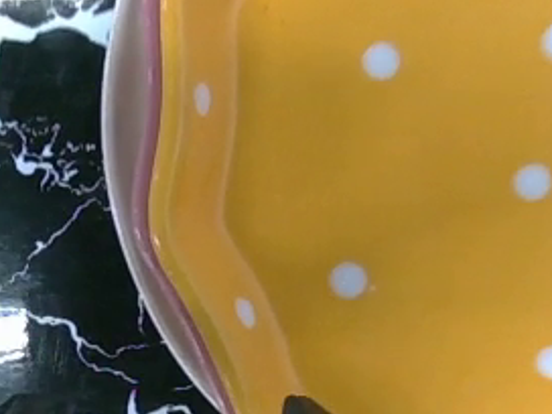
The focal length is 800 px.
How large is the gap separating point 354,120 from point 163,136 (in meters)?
0.042

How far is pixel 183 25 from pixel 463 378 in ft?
0.321

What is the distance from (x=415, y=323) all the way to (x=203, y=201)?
5.4cm

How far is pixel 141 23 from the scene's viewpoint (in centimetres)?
16.5

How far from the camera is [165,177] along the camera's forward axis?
0.539 feet

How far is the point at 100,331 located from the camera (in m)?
0.201

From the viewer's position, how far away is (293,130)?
0.575 feet

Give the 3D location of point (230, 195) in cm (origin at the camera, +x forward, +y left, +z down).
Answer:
(17.4, 1.0, -0.2)

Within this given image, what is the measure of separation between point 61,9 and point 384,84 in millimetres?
80

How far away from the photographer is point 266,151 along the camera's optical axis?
17.5 centimetres

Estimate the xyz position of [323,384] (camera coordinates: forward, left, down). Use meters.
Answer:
(0.178, -0.011, 0.040)

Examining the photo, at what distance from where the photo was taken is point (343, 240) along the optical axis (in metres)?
0.178

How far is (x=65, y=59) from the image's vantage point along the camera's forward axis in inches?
7.69

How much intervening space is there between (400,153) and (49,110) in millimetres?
85

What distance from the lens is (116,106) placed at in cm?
17.2

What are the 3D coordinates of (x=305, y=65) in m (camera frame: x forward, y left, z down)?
(0.175, -0.006, -0.029)

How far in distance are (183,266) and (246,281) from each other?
1.5 centimetres

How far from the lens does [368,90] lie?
17.7 centimetres
